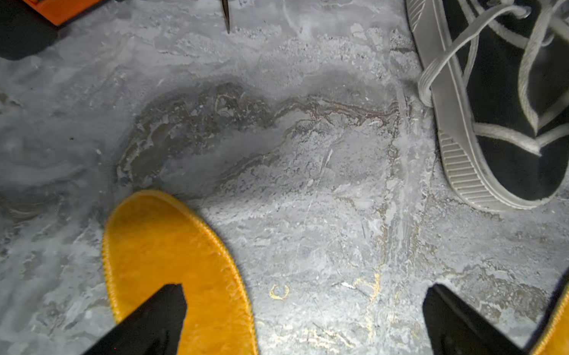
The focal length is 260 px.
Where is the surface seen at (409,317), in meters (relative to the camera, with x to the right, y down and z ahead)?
(0.098, 0.103, 0.201)

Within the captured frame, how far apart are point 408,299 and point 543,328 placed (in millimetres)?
131

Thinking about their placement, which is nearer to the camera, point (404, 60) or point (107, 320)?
point (107, 320)

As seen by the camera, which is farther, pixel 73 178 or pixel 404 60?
pixel 404 60

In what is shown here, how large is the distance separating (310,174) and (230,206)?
0.06 meters

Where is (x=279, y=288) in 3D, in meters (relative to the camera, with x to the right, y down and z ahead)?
(-0.003, 0.075, 0.193)

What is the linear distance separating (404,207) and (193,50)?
200 millimetres

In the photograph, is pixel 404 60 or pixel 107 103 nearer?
pixel 107 103

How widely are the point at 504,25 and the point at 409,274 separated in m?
0.19

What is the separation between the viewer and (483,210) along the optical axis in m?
0.21

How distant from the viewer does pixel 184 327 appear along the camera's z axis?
0.18 metres

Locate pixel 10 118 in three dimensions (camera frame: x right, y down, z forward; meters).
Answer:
(-0.179, -0.037, 0.180)

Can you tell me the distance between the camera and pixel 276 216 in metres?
0.19

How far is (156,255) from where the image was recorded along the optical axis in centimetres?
18.0

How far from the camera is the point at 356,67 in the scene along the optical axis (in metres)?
0.20

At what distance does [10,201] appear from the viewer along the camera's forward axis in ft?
0.59

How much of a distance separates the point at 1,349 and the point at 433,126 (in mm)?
330

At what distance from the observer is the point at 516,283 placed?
211mm

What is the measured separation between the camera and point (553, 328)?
206 mm

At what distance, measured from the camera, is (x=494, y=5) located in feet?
0.55
